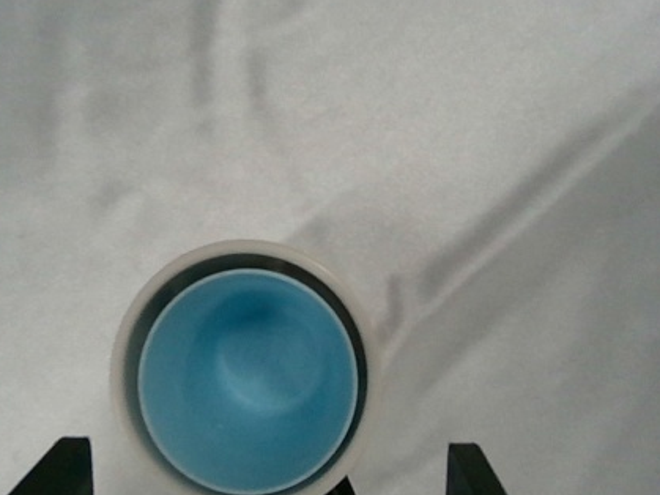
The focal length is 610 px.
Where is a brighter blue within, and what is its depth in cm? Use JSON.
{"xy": [249, 379], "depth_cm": 25.0}
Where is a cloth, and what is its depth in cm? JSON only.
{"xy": [504, 84], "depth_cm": 29.9}
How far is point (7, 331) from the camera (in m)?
0.302
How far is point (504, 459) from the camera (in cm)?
28.3
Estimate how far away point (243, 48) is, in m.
0.308
